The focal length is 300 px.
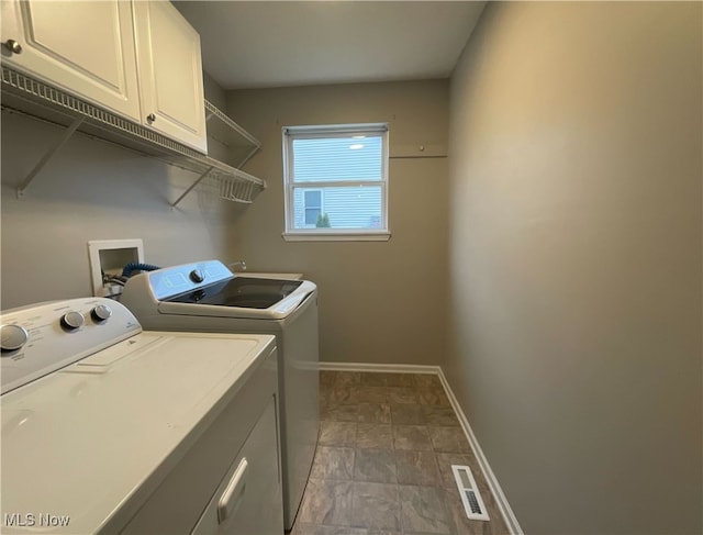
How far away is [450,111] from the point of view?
7.61 feet

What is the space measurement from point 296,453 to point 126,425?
93 cm

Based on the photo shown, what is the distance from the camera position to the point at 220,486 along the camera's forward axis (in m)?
0.65

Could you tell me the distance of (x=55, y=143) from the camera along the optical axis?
1053 millimetres

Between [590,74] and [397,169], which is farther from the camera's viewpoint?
[397,169]

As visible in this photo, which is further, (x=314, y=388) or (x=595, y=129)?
(x=314, y=388)

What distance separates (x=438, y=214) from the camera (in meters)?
2.50

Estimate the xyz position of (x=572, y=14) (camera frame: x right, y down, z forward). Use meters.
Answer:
(0.66, -0.75, 0.90)

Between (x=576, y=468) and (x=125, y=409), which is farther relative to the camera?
(x=576, y=468)

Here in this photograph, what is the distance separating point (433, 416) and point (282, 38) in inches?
102

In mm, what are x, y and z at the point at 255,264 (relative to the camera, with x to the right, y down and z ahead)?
(-839, -29, 2658)

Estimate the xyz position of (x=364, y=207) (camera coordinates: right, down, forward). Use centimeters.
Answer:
(11, -53, 265)

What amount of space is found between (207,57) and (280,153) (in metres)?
0.77

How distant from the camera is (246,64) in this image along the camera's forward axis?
2111 millimetres

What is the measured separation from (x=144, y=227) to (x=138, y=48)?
805 millimetres

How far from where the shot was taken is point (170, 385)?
2.30 ft

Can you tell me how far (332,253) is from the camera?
2.61 metres

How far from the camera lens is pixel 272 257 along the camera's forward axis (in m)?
2.64

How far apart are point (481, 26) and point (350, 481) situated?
2504 mm

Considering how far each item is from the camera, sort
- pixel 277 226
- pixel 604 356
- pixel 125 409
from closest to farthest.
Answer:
pixel 125 409, pixel 604 356, pixel 277 226

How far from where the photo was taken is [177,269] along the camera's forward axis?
1.42 meters

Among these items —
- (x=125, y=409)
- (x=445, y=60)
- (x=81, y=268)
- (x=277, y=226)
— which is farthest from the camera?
(x=277, y=226)

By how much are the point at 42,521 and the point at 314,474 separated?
1.45m
